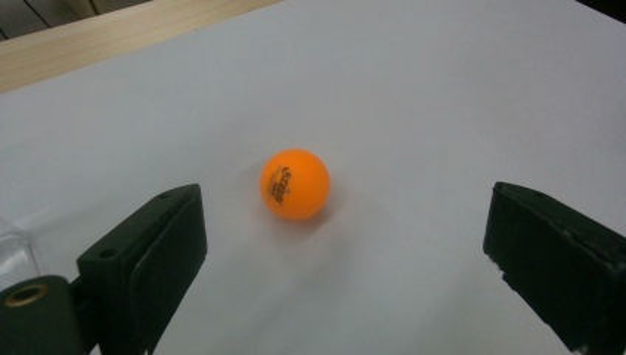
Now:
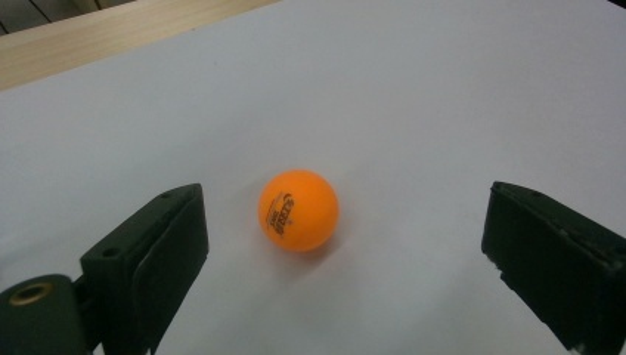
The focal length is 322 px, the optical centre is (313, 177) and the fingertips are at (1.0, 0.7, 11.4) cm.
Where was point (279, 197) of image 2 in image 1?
[278, 170]
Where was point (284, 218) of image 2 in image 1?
[282, 188]
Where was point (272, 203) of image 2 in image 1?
[272, 176]
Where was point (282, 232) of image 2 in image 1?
[281, 201]
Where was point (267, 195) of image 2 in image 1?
[268, 170]
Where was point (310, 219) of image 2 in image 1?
[306, 191]
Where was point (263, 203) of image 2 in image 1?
[264, 177]
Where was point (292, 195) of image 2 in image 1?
[289, 168]
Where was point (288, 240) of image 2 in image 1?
[287, 208]
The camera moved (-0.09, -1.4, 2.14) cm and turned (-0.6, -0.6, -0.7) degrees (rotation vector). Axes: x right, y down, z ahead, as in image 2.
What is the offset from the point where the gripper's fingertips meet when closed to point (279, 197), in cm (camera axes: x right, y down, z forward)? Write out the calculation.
Same point in image 1: (278, 170)
Lens distortion: small
Without the rotation = (278, 170) rotated by (0.6, 0.6, 0.7) degrees = (282, 166)
Shift in y = 166 - 197 = -31 px
Pixels from centre = 166 - 177 = -11 px
Depth = (focal length * move down - pixels from centre * move ahead) / shift = (322 * (-1.4) - (-11) * 2.14) / (-31) = (-450.8 - (-23.54)) / (-31) = -427.26 / (-31) = 13.8 cm
Right of the camera = (x - centre x) * depth / focal length = (279 - 313) * 13.8 / 322 = -1.5 cm
Down from the camera = (y - centre y) * depth / focal length = (197 - 177) * 13.8 / 322 = 0.9 cm
From the fingertips = (right, down, depth) - fingertips = (-1.5, 0.9, 13.8) - (1.0, 0.7, 11.4) = (-2.5, 0.2, 2.4) cm
Is that point where the fingertips would close? no
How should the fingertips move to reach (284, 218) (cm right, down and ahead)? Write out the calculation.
Same point in image 1: (282, 188)
Lens distortion: small
Without the rotation = (282, 188) rotated by (0.6, 0.6, 0.7) degrees = (285, 184)
Shift in y = 184 - 218 = -34 px
Pixels from centre = 184 - 177 = 7 px
Depth = (focal length * move down - pixels from centre * move ahead) / shift = (322 * (-1.4) - 7 * 2.14) / (-34) = (-450.8 - 14.98) / (-34) = -465.78 / (-34) = 13.7 cm
Right of the camera = (x - centre x) * depth / focal length = (284 - 313) * 13.7 / 322 = -1.2 cm
Down from the camera = (y - centre y) * depth / focal length = (218 - 177) * 13.7 / 322 = 1.7 cm
From the fingertips = (right, down, depth) - fingertips = (-1.2, 1.7, 13.7) - (1.0, 0.7, 11.4) = (-2.2, 1.0, 2.3) cm
Is that point where the fingertips would close? no
